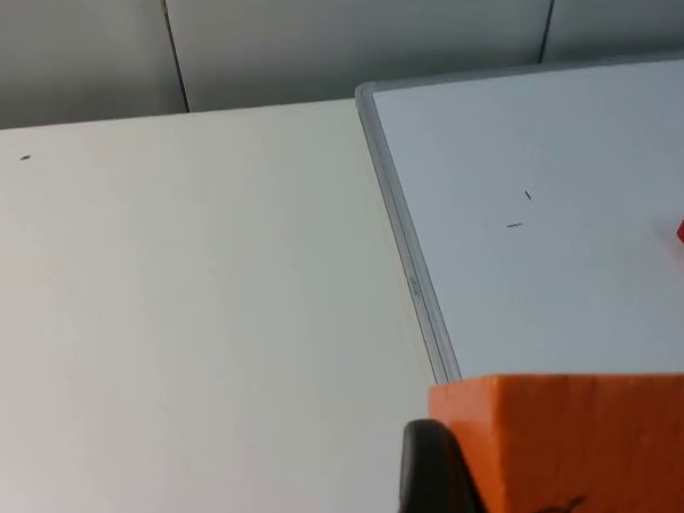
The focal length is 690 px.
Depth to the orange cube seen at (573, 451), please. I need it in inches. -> 4 inches
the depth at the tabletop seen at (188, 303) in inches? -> 22 inches
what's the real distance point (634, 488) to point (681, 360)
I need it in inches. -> 18 inches
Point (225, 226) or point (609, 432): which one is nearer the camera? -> Point (609, 432)
